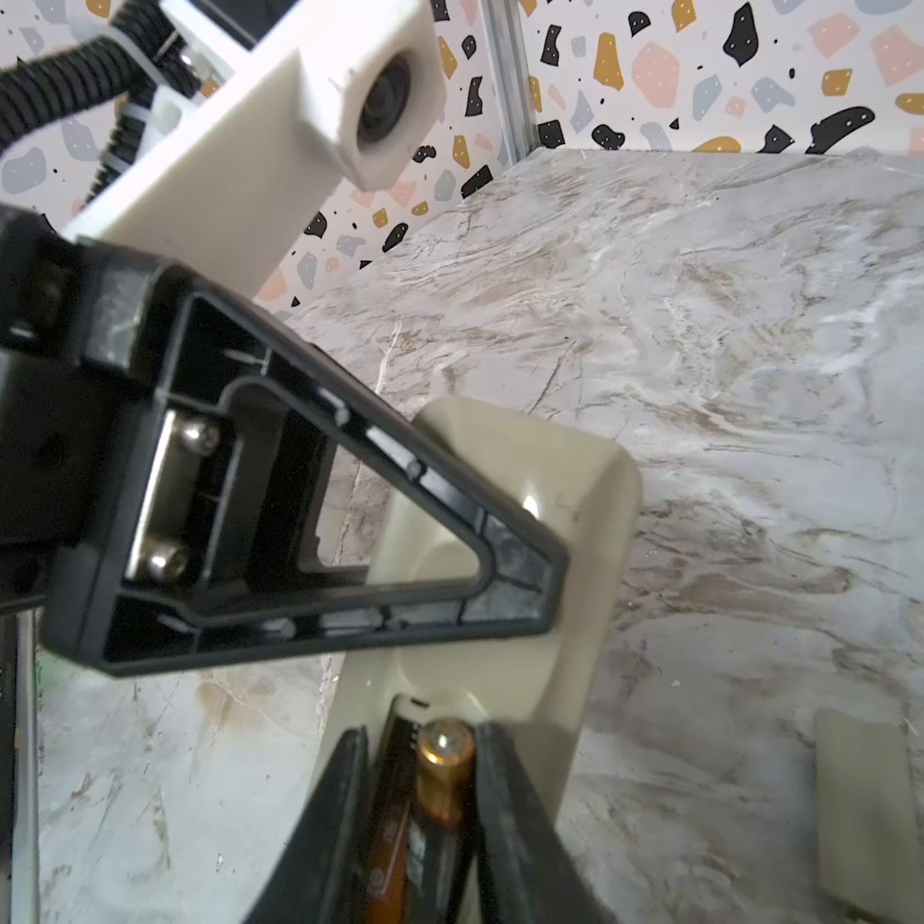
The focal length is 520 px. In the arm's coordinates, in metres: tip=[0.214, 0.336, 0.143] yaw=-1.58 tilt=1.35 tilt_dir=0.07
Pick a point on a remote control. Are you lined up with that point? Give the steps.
Remote control: pixel (575, 480)
Going straight down, the gripper lands at: (419, 756)
Offset right in the image ≈ 0.039 m
Offset up in the image ≈ 0.032 m
Image right, in the arm's axes = (cos(yaw), sin(yaw)) = (cos(-1.58), sin(-1.58)) = (-0.009, -1.000)
Image up, in the arm's axes = (-sin(yaw), cos(yaw)) = (1.000, -0.009)
Move = offset right * image right + offset up * image up = 0.039 * (-0.009, -1.000) + 0.032 * (1.000, -0.009) = (0.032, -0.039) m
Goal = tip + move = (0.214, 0.336) + (0.032, -0.039) = (0.246, 0.297) m
Length of the move = sqrt(0.032^2 + (-0.039)^2) = 0.050 m
Lined up (within 0.02 m)? 0.050 >= 0.02, so no
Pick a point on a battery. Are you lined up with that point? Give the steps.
Battery: pixel (443, 761)
Going straight down, the gripper lands at: (419, 756)
Offset right in the image ≈ 0.007 m
Offset up in the image ≈ -0.005 m
Image right, in the arm's axes = (cos(yaw), sin(yaw)) = (cos(-1.58), sin(-1.58)) = (-0.009, -1.000)
Image up, in the arm's axes = (-sin(yaw), cos(yaw)) = (1.000, -0.009)
Move = offset right * image right + offset up * image up = 0.007 * (-0.009, -1.000) + (-0.005) * (1.000, -0.009) = (-0.005, -0.007) m
Goal = tip + move = (0.214, 0.336) + (-0.005, -0.007) = (0.209, 0.329) m
Length of the move = sqrt((-0.005)^2 + (-0.007)^2) = 0.009 m
Lined up (within 0.02 m)? 0.009 < 0.02, so yes
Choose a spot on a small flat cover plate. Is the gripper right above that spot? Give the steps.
Small flat cover plate: pixel (862, 799)
Going straight down, the gripper lands at: (419, 756)
Offset right in the image ≈ 0.107 m
Offset up in the image ≈ 0.020 m (as if seen from straight overhead; perspective puts the point's pixel below the landing spot)
Image right, in the arm's axes = (cos(yaw), sin(yaw)) = (cos(-1.58), sin(-1.58)) = (-0.009, -1.000)
Image up, in the arm's axes = (-sin(yaw), cos(yaw)) = (1.000, -0.009)
Move = offset right * image right + offset up * image up = 0.107 * (-0.009, -1.000) + 0.020 * (1.000, -0.009) = (0.019, -0.107) m
Goal = tip + move = (0.214, 0.336) + (0.019, -0.107) = (0.233, 0.229) m
Length of the move = sqrt(0.019^2 + (-0.107)^2) = 0.109 m
Lined up (within 0.02 m)? 0.109 >= 0.02, so no
